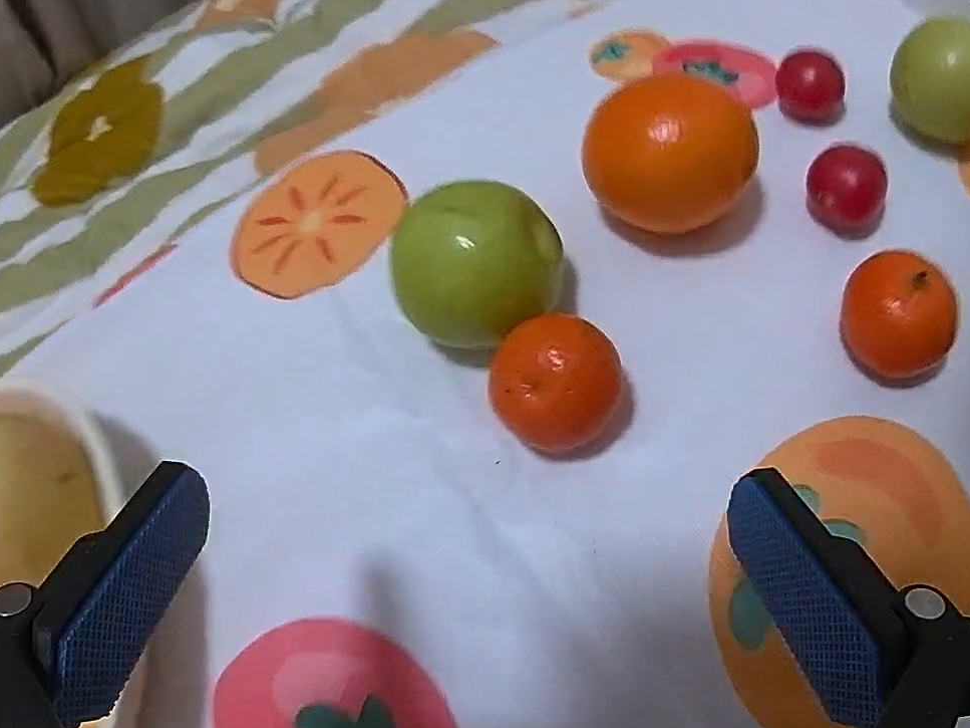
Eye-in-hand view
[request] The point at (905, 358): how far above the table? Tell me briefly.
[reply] Its height is 1.7cm.
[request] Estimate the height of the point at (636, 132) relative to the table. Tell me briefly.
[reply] Its height is 4.4cm.
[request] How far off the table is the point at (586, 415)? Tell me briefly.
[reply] Its height is 2.0cm.
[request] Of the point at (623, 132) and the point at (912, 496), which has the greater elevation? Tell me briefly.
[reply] The point at (623, 132) is higher.
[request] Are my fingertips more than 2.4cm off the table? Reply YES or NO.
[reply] YES
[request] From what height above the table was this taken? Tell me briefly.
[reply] The camera is at 16.7cm.
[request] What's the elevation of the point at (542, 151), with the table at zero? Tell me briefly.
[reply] It's 0.0cm up.
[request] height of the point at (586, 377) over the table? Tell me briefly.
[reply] Its height is 2.6cm.
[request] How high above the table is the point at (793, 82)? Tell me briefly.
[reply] Its height is 1.8cm.
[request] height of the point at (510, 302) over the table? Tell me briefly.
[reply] Its height is 2.9cm.
